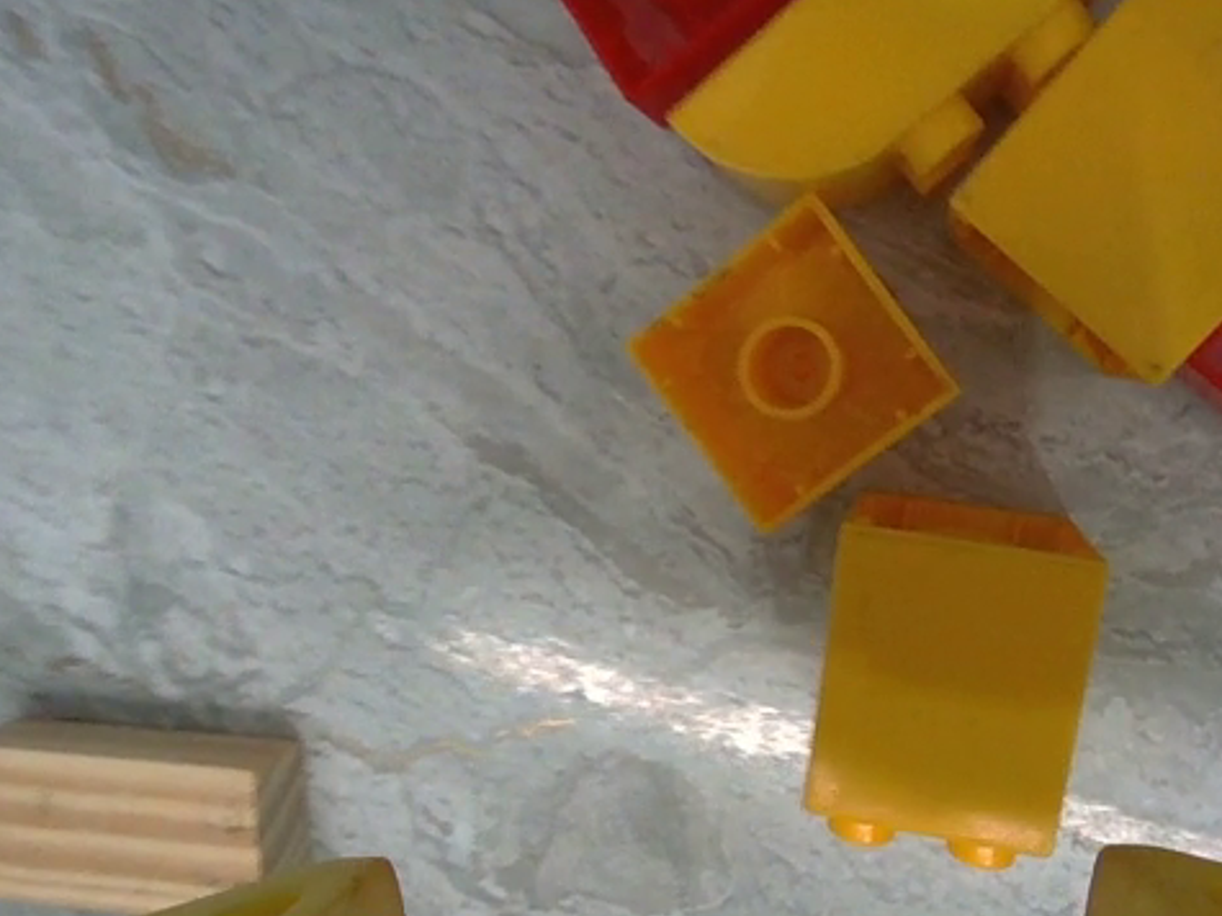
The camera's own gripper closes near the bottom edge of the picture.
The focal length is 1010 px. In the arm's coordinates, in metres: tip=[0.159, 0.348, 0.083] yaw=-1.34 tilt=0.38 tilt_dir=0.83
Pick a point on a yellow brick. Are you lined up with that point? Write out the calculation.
Yellow brick: at (953, 677)
Spot straight below the gripper: (806, 768)
Error right in the picture ≈ 0.017 m
Error up in the picture ≈ 0.012 m
Picture right, in the arm's axes = (cos(yaw), sin(yaw)) = (cos(-1.34), sin(-1.34)) = (0.229, -0.973)
Picture up, in the arm's axes = (-sin(yaw), cos(yaw)) = (0.973, 0.229)
Move = error right × picture right + error up × picture up = 0.017 × (0.229, -0.973) + 0.012 × (0.973, 0.229) = (0.016, -0.014) m
New position = tip + move = (0.159, 0.348) + (0.016, -0.014) = (0.175, 0.334) m
Length of the move = √(0.016² + (-0.014)²) = 0.021 m
Lined up (within 0.02 m)? 0.021 ≥ 0.02, so no
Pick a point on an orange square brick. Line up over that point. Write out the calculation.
Orange square brick: at (793, 387)
Spot straight below the gripper: (806, 768)
Error right in the picture ≈ -0.004 m
Error up in the picture ≈ 0.047 m
Picture right, in the arm's axes = (cos(yaw), sin(yaw)) = (cos(-1.34), sin(-1.34)) = (0.229, -0.973)
Picture up, in the arm's axes = (-sin(yaw), cos(yaw)) = (0.973, 0.229)
Move = error right × picture right + error up × picture up = -0.004 × (0.229, -0.973) + 0.047 × (0.973, 0.229) = (0.045, 0.015) m
New position = tip + move = (0.159, 0.348) + (0.045, 0.015) = (0.204, 0.363) m
Length of the move = √(0.045² + 0.015²) = 0.047 m
Lined up already (within 0.02 m)? 0.047 ≥ 0.02, so no
